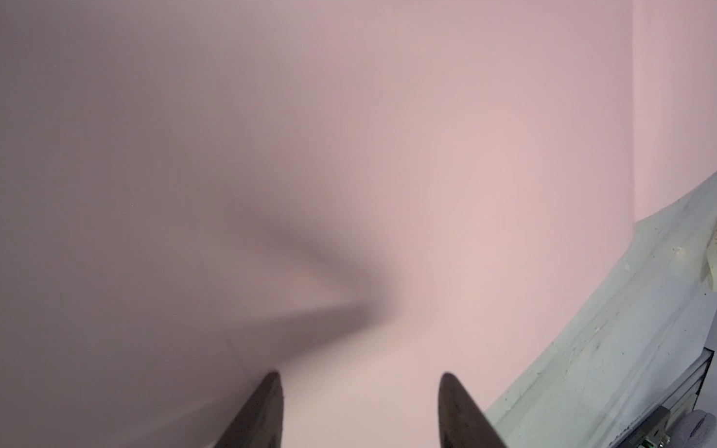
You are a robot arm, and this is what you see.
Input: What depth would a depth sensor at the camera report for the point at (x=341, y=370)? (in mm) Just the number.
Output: 104
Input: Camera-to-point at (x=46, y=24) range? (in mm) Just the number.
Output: 51
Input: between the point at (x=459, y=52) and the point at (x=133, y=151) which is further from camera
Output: point at (x=459, y=52)
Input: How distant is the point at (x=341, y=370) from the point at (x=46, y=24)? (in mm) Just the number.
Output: 99
